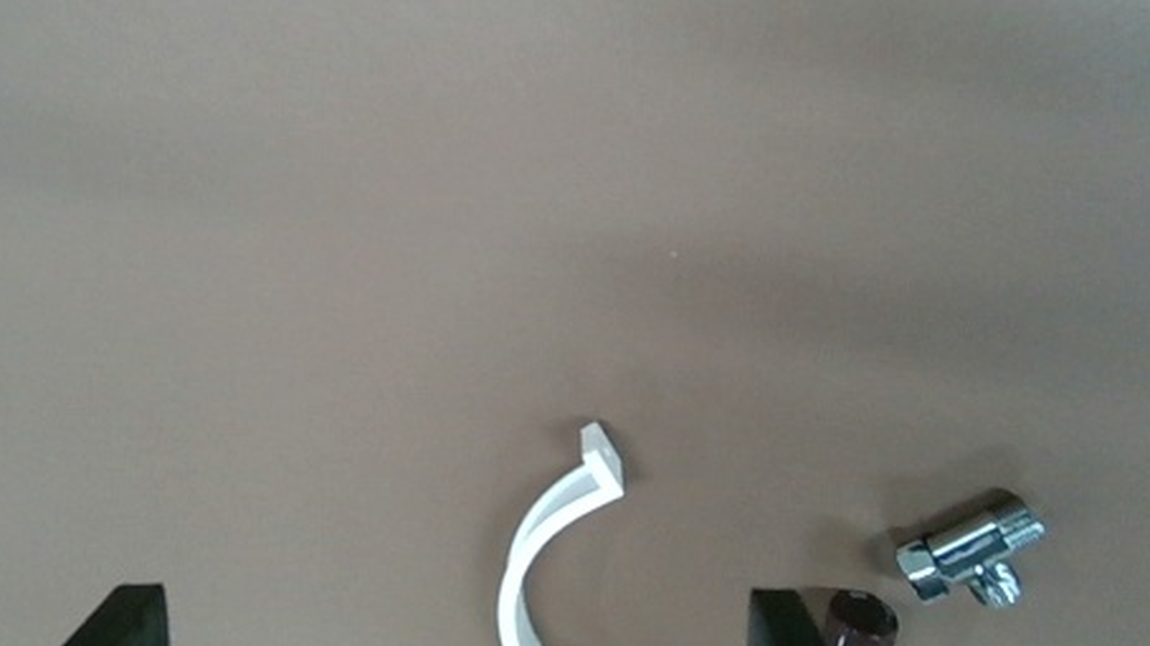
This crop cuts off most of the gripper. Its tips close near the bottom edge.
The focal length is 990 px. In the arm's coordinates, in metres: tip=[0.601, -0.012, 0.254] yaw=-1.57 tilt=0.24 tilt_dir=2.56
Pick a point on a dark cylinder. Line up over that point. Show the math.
Dark cylinder: at (862, 627)
Where the gripper would land: (575, 249)
Offset right in the image ~ 0.124 m
Offset up in the image ~ -0.161 m
Image right, in the arm's axes = (cos(yaw), sin(yaw)) = (cos(-1.57), sin(-1.57)) = (0.001, -1.000)
Image up, in the arm's axes = (-sin(yaw), cos(yaw)) = (1.000, 0.001)
Move = offset right * image right + offset up * image up = 0.124 * (0.001, -1.000) + (-0.161) * (1.000, 0.001) = (-0.161, -0.124) m
New position = tip + move = (0.601, -0.012) + (-0.161, -0.124) = (0.440, -0.136) m
Distance to move = sqrt((-0.161)**2 + (-0.124)**2) = 0.203 m
Lined up before moving (within 0.02 m)? 0.203 >= 0.02, so no
